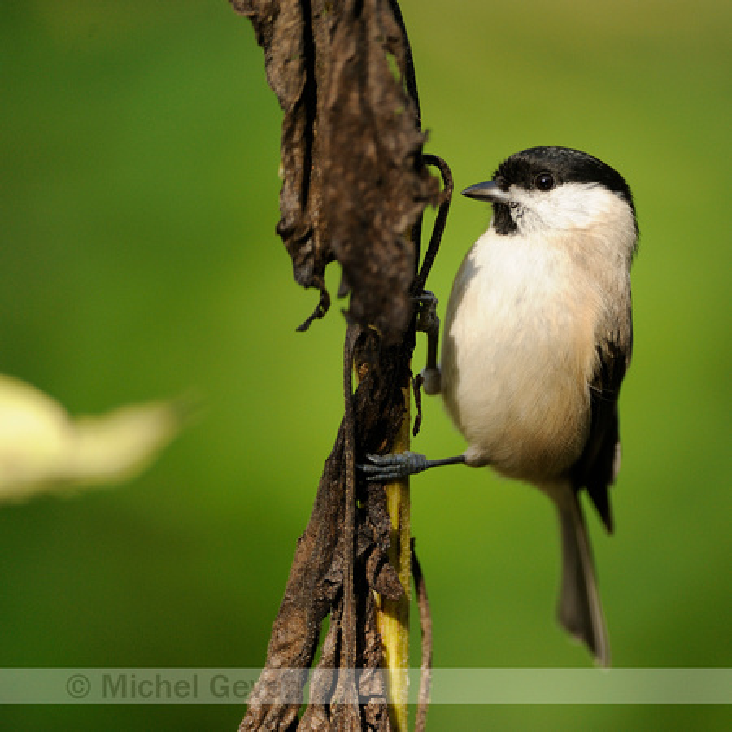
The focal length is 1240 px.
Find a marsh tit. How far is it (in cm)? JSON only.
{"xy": [544, 352], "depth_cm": 25.7}
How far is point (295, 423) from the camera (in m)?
0.259
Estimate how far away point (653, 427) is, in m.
0.282
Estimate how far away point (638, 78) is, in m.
0.325
